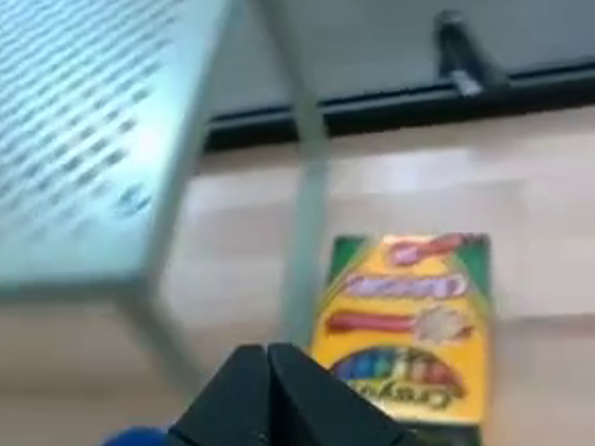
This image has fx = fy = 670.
viewer distance to the printed box at 405,347	29.8 centimeters
viewer distance to the surface at 330,264	34.3 centimeters
viewer distance to the surface at 324,310	32.1 centimeters
viewer distance to the surface at 289,417	8.5 centimeters
viewer distance to the surface at 556,69	41.4 centimeters
